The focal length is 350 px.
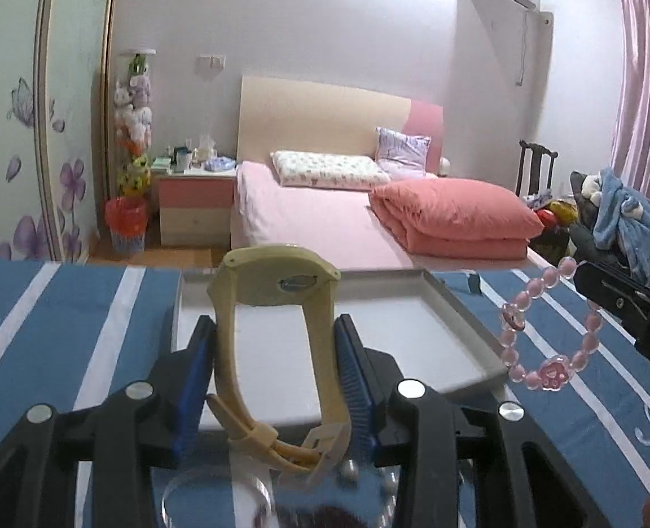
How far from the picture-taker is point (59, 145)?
3.880ft

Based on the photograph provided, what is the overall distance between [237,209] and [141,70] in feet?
3.387

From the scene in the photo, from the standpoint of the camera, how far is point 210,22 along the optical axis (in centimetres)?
169.0

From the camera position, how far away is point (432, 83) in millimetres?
2287

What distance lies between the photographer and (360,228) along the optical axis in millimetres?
1507

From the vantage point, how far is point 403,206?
1452 mm

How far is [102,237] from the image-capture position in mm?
1892

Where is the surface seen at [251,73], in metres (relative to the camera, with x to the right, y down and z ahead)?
(-0.439, -1.209, 1.930)

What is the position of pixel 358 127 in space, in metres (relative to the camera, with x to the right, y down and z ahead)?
(0.242, -0.914, 2.221)

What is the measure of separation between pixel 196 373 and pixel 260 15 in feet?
7.656

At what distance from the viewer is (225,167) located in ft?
6.361

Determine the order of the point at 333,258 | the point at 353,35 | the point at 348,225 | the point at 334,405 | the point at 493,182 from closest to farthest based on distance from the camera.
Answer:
1. the point at 334,405
2. the point at 333,258
3. the point at 348,225
4. the point at 353,35
5. the point at 493,182

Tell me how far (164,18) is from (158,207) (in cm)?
123.8

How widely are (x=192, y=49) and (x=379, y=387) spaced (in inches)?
90.29

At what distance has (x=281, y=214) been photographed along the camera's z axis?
1.497 metres

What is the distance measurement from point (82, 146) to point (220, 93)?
36.44 inches

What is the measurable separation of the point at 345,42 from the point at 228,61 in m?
0.795

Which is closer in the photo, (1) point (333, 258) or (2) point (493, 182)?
(1) point (333, 258)

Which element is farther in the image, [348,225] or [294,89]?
[294,89]

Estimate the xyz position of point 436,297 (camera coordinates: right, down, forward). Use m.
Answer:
(0.152, 0.046, 0.455)

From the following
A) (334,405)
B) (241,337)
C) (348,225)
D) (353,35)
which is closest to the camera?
(334,405)

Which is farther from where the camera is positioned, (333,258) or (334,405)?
(333,258)

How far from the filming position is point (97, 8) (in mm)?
1236
